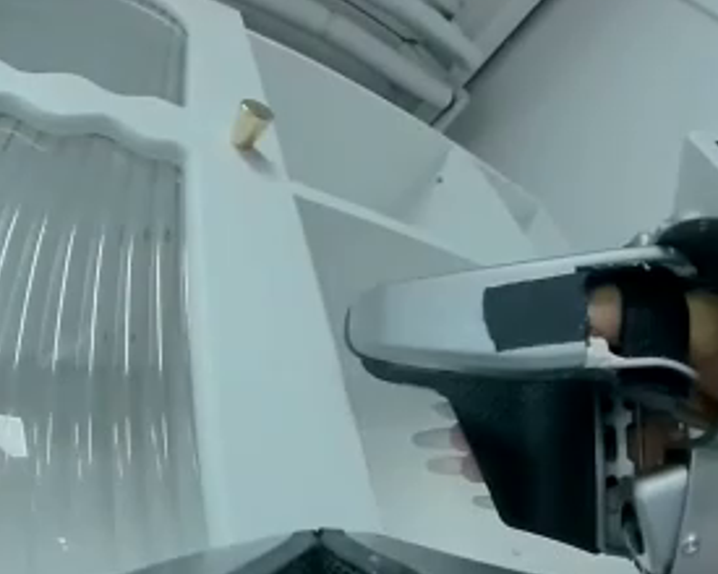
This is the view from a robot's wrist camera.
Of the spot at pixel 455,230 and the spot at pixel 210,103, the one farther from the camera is the spot at pixel 455,230.
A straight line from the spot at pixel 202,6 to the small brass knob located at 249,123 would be 26.7 cm long.
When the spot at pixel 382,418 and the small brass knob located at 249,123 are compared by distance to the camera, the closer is the small brass knob located at 249,123.
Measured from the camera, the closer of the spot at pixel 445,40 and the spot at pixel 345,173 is the spot at pixel 345,173.
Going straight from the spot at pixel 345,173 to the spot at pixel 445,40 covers 73.8 cm.
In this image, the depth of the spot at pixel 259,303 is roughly 14.7 cm.
